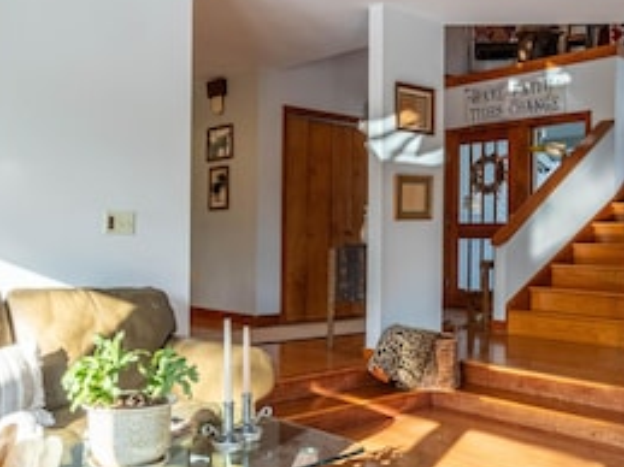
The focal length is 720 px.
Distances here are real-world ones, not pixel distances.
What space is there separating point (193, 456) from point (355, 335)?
4.43 meters

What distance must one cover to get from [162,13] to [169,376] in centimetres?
236

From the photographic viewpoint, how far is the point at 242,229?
684cm

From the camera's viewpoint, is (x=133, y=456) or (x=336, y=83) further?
(x=336, y=83)

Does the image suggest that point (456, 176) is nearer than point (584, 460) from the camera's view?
No

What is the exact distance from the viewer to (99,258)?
3455mm

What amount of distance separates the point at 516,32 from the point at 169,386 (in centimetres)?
773

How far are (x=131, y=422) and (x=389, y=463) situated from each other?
1.94 meters

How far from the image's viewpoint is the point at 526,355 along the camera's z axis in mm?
5109

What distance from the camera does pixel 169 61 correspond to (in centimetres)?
371

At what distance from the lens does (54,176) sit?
10.8 ft

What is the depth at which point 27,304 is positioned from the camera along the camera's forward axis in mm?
2882

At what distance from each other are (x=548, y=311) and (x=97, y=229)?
413cm

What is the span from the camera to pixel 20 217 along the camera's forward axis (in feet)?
10.4

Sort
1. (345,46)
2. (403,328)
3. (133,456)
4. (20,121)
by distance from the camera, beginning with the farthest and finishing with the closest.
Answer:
1. (345,46)
2. (403,328)
3. (20,121)
4. (133,456)

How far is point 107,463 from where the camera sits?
69.3 inches

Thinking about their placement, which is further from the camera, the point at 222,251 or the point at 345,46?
the point at 222,251

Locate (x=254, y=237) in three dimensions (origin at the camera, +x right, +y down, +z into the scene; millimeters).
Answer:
(-532, 38, 6691)

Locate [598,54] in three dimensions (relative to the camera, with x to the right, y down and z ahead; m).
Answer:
(2.68, -1.67, 6.71)

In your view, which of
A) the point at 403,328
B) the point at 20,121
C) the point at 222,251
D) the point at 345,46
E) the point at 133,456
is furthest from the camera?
the point at 222,251

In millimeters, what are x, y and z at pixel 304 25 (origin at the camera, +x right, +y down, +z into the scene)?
(-50, -1522, 5313)

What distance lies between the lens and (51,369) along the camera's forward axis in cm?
277

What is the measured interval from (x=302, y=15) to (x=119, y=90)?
6.48ft
